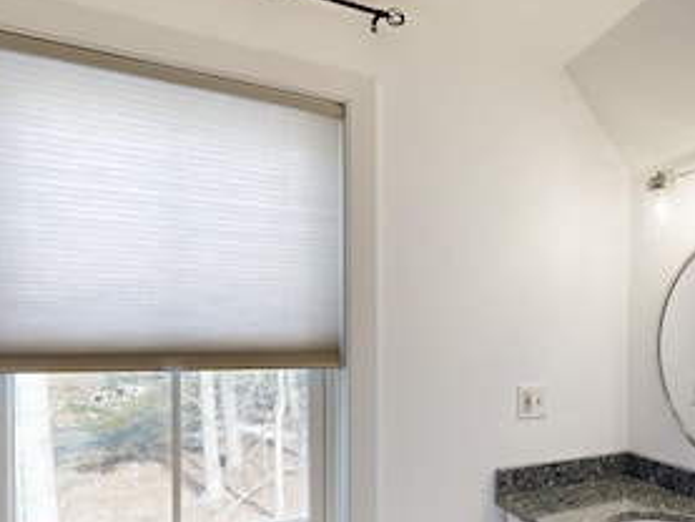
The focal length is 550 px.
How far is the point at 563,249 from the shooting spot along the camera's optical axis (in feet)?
6.13

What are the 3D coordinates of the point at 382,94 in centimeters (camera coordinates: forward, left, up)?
(176, -14, 49)

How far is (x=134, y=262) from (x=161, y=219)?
0.41 feet

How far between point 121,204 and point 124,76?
312 mm

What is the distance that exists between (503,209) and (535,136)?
0.97ft

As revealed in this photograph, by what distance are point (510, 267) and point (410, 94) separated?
62cm

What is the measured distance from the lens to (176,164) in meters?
1.61

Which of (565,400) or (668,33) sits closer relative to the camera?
(668,33)

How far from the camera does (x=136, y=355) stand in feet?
5.00

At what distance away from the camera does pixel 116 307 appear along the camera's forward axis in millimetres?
1538

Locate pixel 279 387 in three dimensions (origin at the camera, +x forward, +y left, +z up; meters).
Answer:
(1.73, 0.17, -0.39)

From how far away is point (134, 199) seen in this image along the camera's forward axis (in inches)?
62.2

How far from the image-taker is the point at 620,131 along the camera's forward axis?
6.21ft

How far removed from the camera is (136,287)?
155 centimetres

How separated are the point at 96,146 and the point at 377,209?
68cm

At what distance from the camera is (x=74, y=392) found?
5.34 feet

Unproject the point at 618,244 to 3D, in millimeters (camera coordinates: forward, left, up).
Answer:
(1926, -1035, 70)

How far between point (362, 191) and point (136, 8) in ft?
2.21

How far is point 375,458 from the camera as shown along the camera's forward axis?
1617mm
